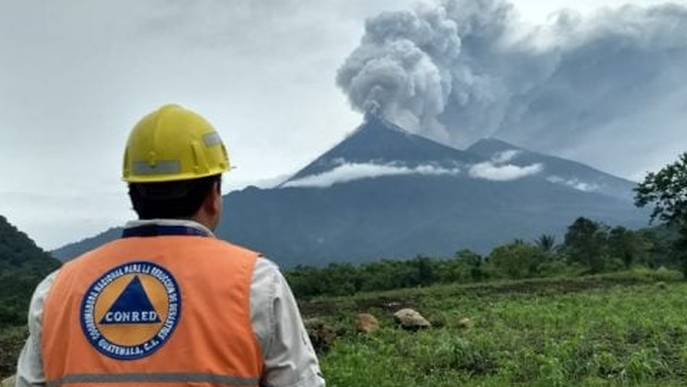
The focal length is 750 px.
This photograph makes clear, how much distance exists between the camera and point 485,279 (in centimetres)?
3140

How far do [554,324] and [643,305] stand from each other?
11.9 ft

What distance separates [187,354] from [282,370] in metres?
0.25

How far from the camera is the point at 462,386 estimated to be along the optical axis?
795 cm

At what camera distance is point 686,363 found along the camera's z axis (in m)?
8.96

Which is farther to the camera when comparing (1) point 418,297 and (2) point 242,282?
(1) point 418,297

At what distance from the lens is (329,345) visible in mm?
11870

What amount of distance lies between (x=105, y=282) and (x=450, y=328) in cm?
1244

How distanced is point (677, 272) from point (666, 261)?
13.9 m

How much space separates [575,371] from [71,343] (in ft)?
25.0

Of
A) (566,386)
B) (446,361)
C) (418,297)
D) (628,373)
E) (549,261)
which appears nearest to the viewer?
(566,386)

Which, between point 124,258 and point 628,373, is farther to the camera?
point 628,373

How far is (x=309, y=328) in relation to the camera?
1218 cm

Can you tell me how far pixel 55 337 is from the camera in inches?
82.4

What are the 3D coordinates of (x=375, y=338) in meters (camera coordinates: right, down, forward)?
(0.55, 2.45, 12.72)

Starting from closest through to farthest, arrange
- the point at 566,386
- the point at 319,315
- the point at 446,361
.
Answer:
the point at 566,386 → the point at 446,361 → the point at 319,315

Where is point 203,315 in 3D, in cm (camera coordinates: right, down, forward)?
(-36, 31, 195)

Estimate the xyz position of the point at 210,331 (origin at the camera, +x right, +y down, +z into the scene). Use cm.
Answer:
(-34, 35, 195)

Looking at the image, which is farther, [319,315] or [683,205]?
[683,205]

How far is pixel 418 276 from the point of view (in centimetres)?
3075

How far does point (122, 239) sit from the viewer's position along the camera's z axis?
216cm

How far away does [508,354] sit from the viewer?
33.0 feet

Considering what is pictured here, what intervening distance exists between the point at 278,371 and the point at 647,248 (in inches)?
1698
